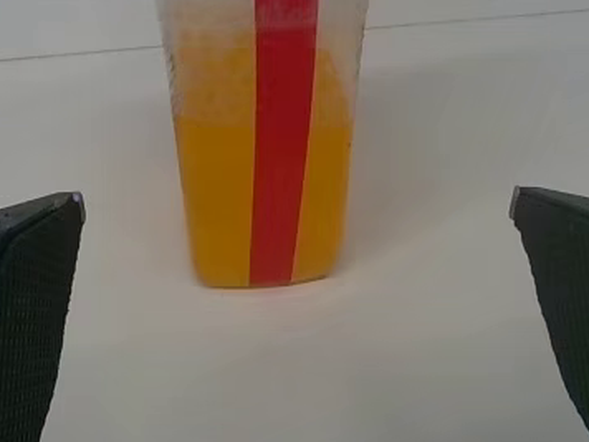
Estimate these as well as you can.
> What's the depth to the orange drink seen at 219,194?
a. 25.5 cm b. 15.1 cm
b
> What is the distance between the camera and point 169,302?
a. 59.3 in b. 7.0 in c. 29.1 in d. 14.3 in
b
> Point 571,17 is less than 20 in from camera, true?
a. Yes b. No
a
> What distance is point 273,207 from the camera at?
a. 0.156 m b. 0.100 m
a
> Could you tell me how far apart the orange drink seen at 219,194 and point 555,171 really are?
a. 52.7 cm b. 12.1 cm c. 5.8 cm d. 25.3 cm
b
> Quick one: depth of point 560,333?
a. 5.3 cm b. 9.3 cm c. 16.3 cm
b
